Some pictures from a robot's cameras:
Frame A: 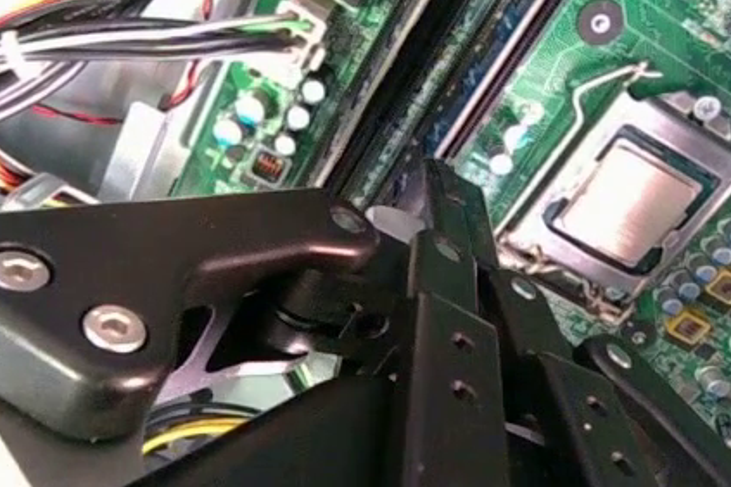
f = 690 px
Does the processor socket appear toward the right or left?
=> right
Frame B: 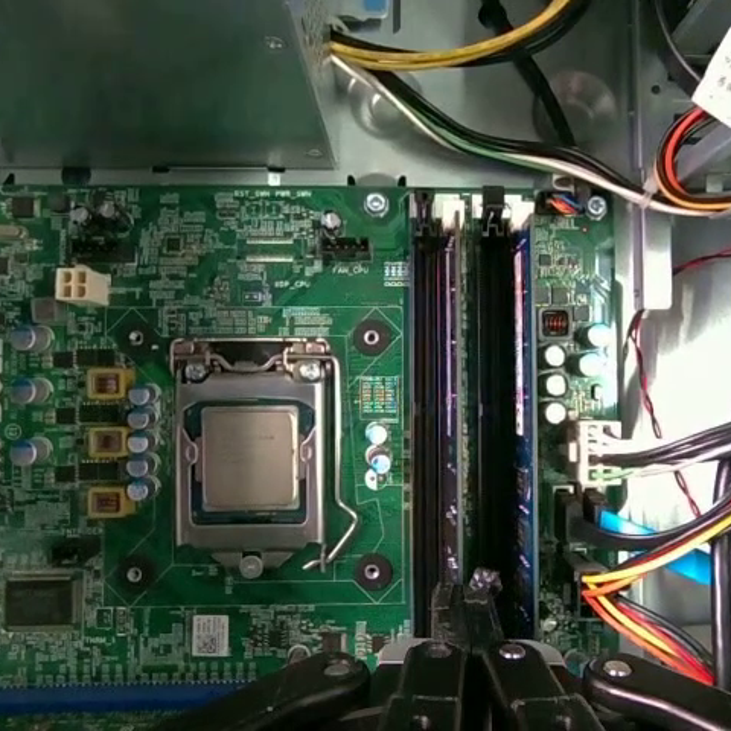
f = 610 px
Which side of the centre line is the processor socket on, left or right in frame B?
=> left
